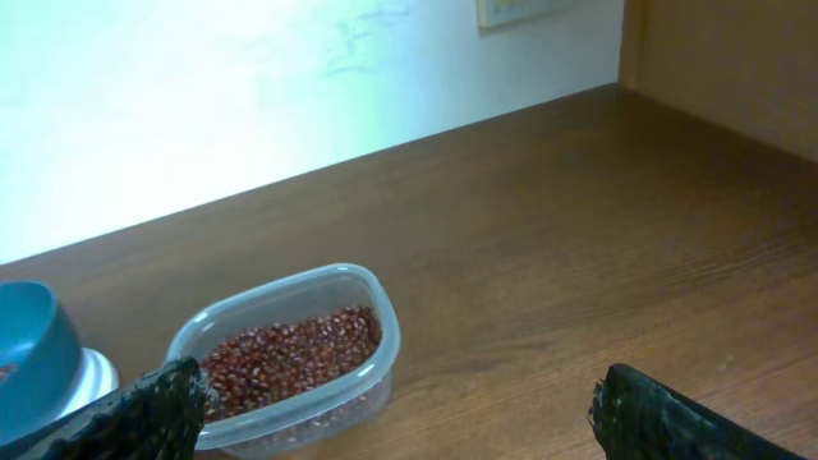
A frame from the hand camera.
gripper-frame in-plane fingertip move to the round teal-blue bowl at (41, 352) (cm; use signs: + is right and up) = -26, -13
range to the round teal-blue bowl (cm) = 29
